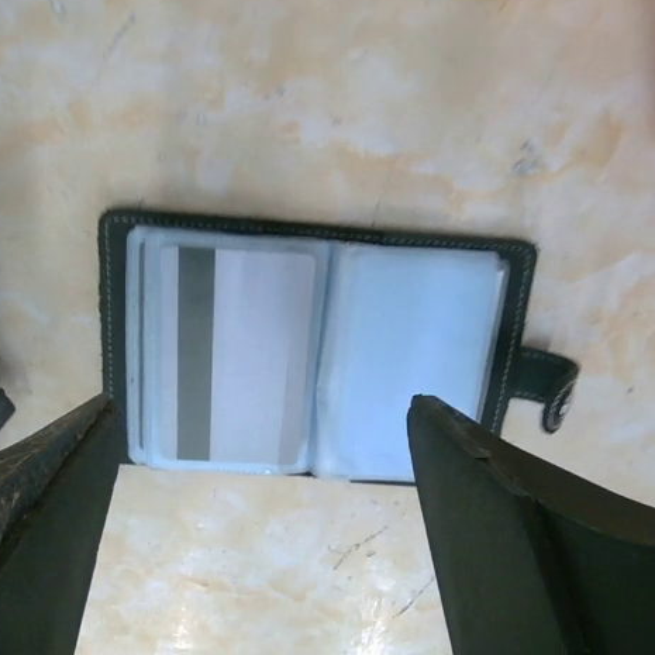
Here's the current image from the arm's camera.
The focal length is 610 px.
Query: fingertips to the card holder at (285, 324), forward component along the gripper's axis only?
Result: 0.061 metres
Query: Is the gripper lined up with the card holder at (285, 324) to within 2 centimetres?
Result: no
